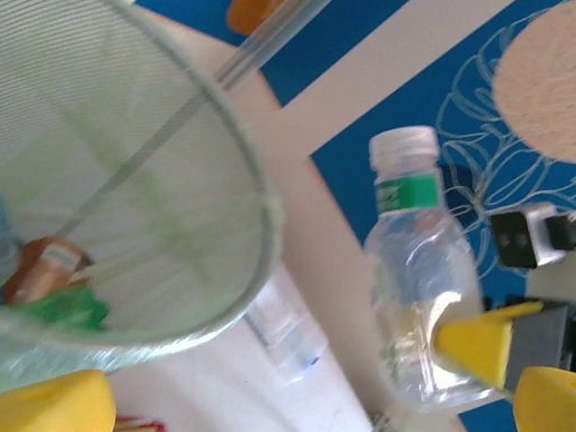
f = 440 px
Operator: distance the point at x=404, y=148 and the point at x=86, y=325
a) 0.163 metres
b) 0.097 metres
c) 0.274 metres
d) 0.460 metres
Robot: c)
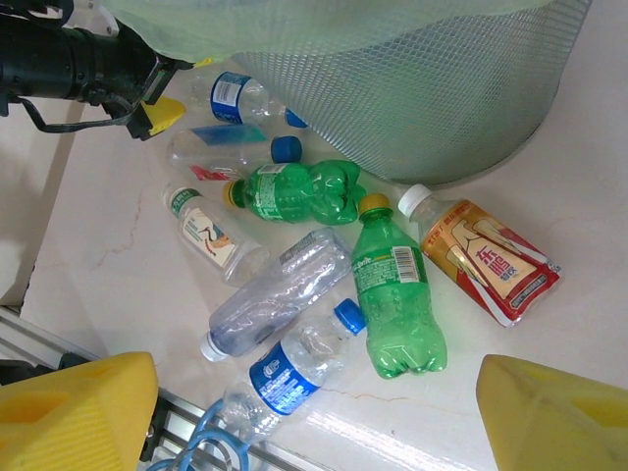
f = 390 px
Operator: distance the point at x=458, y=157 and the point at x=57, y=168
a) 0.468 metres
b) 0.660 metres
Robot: b)
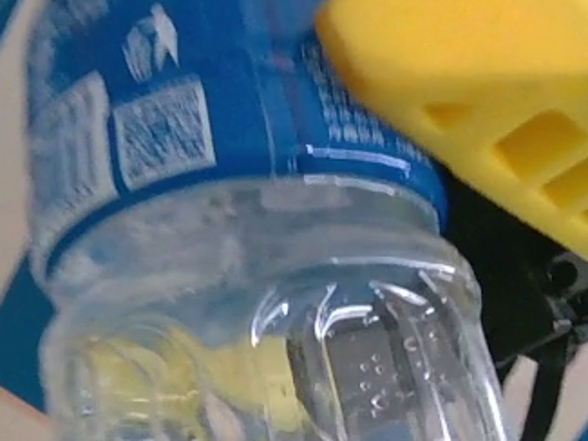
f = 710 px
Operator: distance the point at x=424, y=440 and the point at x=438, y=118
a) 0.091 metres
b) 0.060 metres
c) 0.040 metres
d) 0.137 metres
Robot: c)
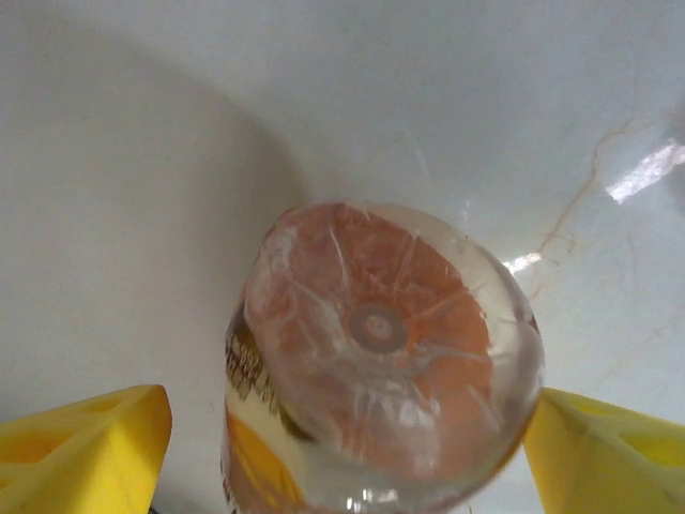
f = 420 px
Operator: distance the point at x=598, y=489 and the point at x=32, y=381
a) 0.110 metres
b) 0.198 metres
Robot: b)
